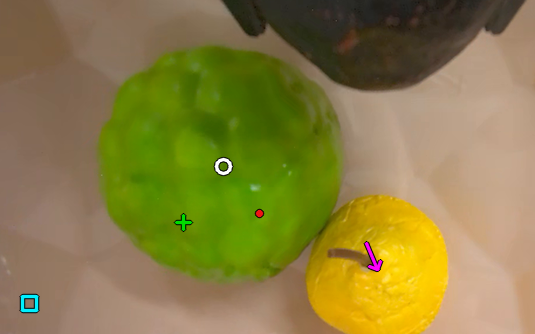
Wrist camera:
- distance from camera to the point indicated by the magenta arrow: 11.1 centimetres.
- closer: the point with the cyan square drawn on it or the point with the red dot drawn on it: The point with the red dot drawn on it.
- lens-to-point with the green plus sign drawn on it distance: 11.0 centimetres.
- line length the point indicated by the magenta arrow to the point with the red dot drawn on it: 3.8 centimetres.
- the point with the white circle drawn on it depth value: 10.7 centimetres.
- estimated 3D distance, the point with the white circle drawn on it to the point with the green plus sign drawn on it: 1.7 centimetres.
